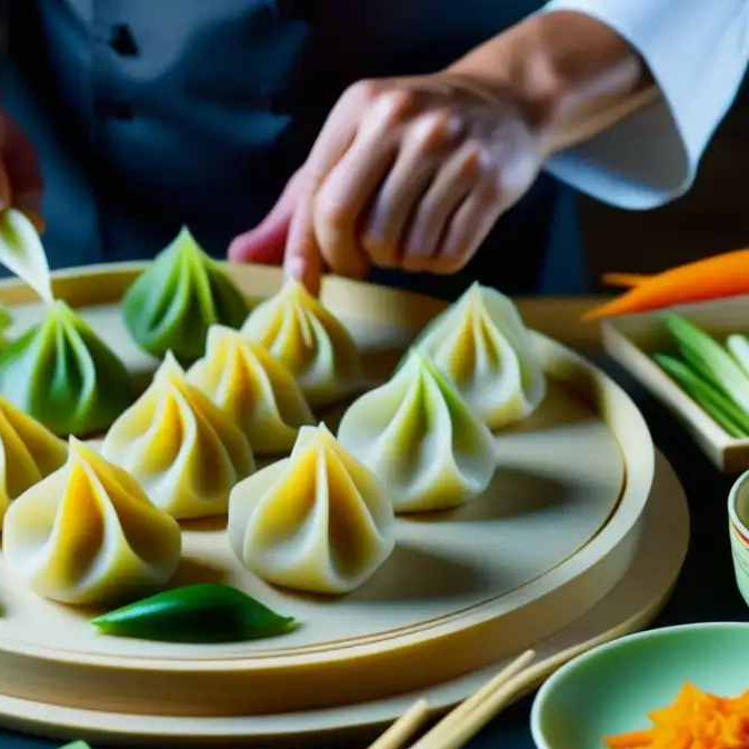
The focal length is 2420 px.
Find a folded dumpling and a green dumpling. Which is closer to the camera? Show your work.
Folded dumpling: at (89, 533), depth: about 89.6 cm
Green dumpling: at (65, 376), depth: about 104.0 cm
Compare the depths: 89.6 < 104.0
Closer to the camera: folded dumpling
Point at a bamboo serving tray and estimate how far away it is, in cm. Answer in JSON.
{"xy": [179, 728], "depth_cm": 84.1}
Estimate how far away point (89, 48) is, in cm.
124.4
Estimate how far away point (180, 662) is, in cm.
84.7
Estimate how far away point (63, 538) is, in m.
0.889
